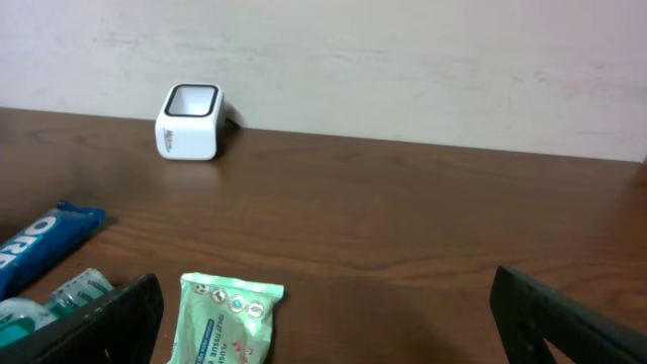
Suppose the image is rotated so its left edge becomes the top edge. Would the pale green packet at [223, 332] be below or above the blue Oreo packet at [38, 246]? Below
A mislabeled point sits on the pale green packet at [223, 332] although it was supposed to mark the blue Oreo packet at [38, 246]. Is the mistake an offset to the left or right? Right
